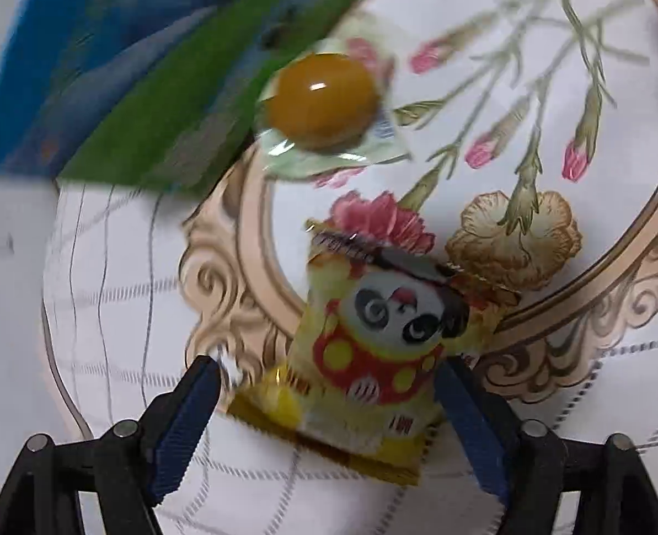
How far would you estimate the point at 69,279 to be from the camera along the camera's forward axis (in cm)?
20.7

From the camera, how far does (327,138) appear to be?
4.23 inches

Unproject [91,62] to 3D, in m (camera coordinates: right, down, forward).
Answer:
(-0.072, -0.062, 0.070)

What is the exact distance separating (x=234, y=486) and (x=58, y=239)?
0.775 feet

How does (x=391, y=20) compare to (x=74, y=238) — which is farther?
(x=74, y=238)

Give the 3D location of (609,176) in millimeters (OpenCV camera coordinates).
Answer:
(82, -27, 71)

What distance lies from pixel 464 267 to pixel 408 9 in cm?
9.0

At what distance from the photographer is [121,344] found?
17.8 centimetres

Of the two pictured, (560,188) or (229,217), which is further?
(229,217)

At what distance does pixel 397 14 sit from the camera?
9.1 cm

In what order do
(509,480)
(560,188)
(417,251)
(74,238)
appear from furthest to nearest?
(74,238) → (417,251) → (560,188) → (509,480)

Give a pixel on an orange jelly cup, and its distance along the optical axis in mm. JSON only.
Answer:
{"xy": [321, 102], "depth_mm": 101}

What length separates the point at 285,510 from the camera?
0.139 metres

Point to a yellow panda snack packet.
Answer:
[379, 351]

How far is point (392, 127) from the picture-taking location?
0.102 metres

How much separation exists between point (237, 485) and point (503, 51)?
0.220 meters

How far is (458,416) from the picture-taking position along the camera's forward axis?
8.3 centimetres

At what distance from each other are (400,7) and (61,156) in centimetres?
12.8

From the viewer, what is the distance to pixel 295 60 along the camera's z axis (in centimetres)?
11.6
